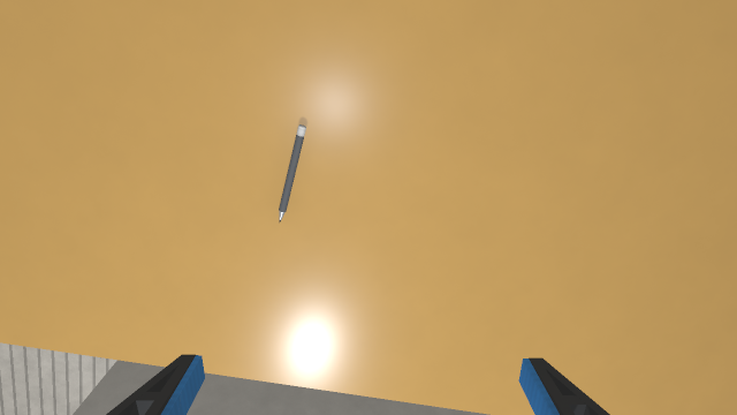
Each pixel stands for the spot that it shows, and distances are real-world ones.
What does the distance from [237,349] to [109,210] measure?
0.20m

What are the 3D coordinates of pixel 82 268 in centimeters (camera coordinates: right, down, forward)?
(-29.5, 6.2, 40.6)

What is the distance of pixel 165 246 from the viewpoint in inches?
15.81

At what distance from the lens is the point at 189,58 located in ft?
1.13

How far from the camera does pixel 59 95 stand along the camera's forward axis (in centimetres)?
35.1

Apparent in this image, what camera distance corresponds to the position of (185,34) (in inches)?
13.35

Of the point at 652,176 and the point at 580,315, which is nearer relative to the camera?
the point at 652,176

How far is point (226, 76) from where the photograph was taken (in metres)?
0.35

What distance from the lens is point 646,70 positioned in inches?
14.25

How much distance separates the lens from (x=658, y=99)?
371 millimetres

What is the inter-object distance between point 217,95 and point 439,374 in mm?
386

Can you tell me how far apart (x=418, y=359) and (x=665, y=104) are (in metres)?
0.36

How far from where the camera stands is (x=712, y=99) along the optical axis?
37.2 cm

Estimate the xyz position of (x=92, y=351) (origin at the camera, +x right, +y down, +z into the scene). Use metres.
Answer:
(-0.307, 0.160, 0.439)

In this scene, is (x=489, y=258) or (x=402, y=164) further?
(x=489, y=258)

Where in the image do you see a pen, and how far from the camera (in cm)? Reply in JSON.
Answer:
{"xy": [291, 171], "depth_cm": 37.3}

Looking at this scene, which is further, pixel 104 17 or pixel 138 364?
pixel 138 364

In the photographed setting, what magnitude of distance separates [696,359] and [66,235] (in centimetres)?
71.4
